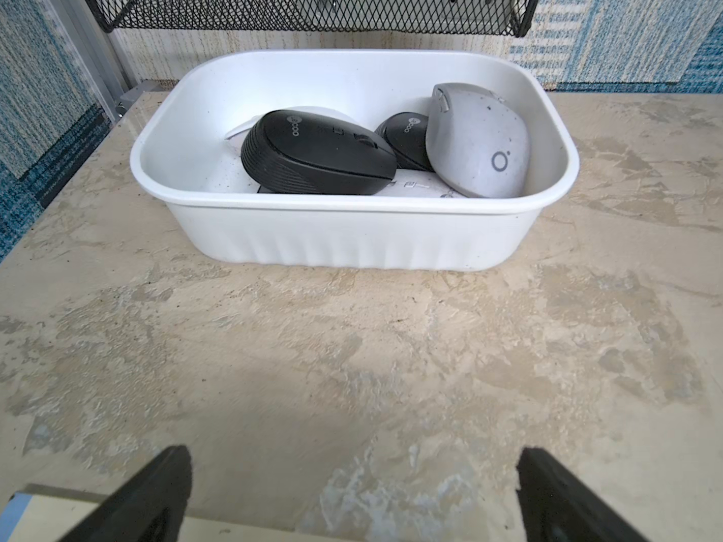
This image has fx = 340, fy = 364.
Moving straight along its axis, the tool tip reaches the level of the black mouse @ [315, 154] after 14.3 centimetres.
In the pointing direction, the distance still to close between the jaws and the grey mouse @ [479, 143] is 14.5 centimetres.
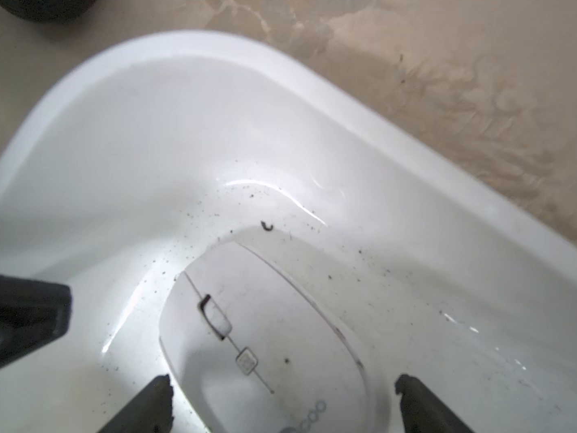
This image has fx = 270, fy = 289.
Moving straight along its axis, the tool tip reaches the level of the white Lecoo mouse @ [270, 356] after 0.6 centimetres.
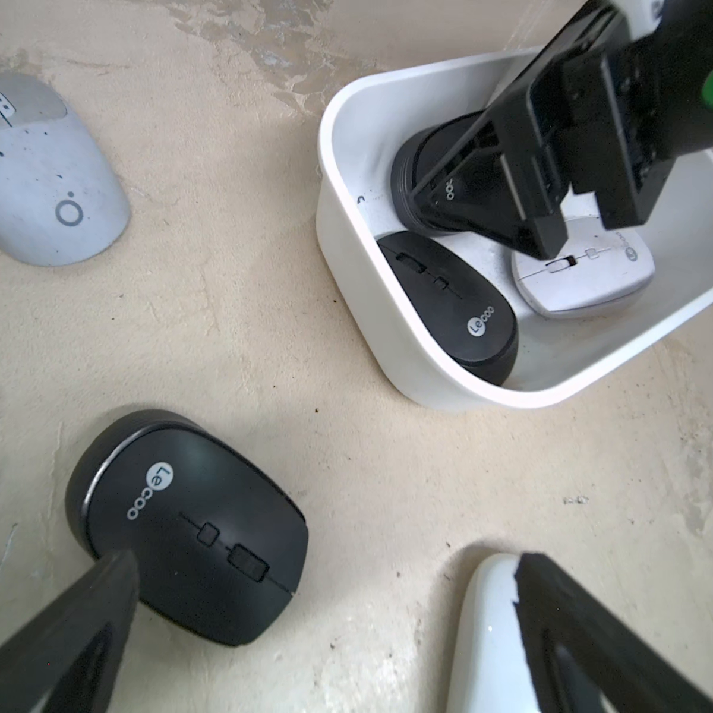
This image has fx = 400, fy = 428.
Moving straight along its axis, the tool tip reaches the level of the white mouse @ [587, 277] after 16.2 centimetres.
